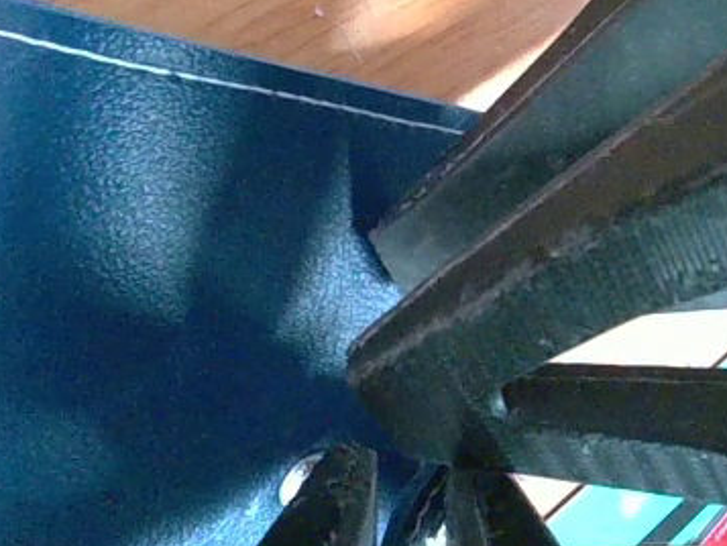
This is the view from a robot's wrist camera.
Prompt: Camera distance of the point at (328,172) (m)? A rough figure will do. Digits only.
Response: 0.09

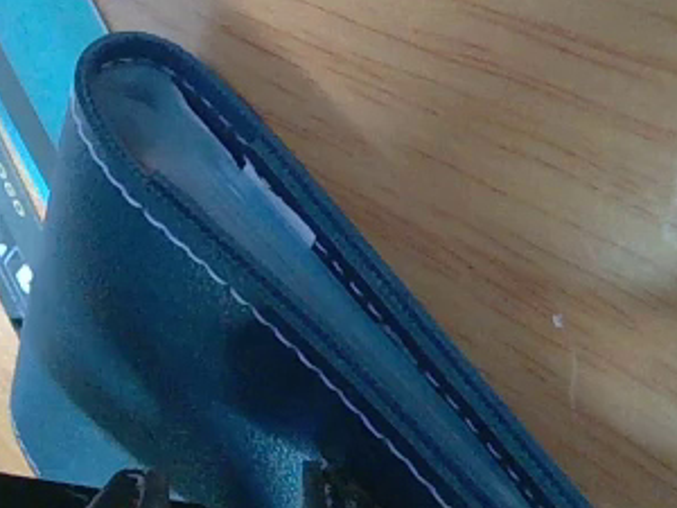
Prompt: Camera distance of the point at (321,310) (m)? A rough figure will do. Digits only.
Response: 0.09

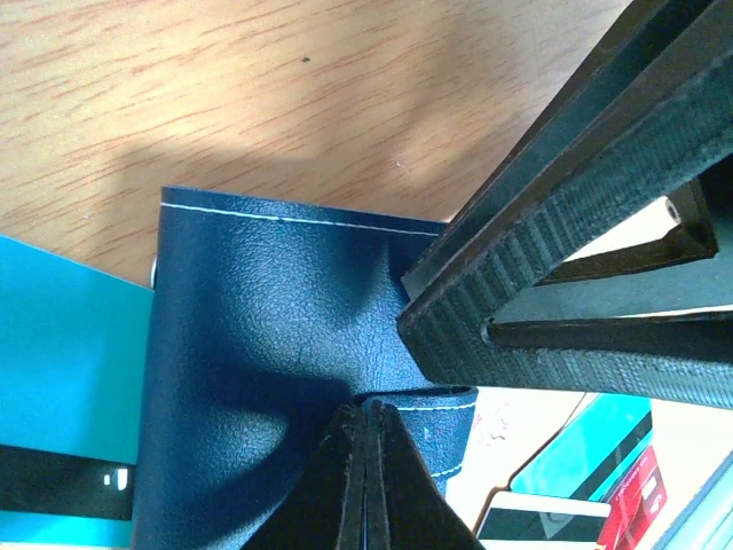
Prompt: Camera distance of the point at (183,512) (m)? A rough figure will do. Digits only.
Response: 0.08

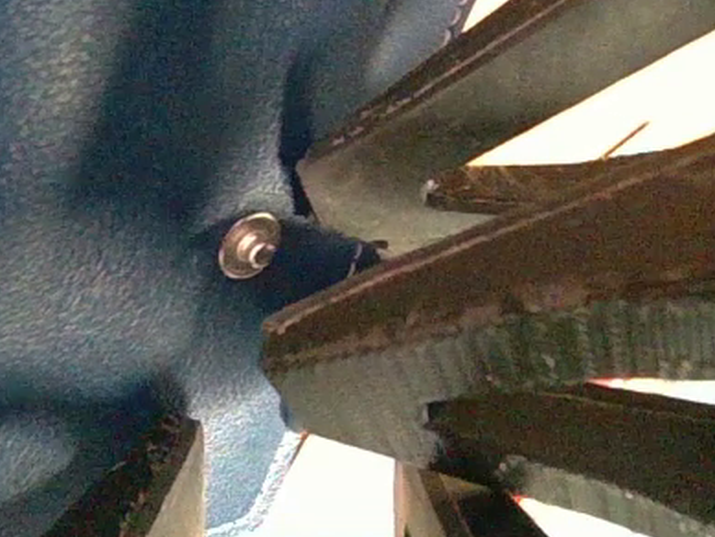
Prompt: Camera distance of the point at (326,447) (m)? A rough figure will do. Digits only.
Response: 0.15

